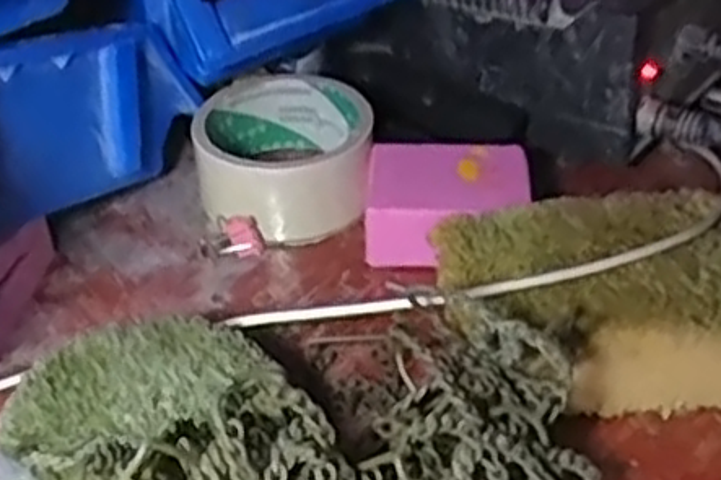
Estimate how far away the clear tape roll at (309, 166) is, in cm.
50.4
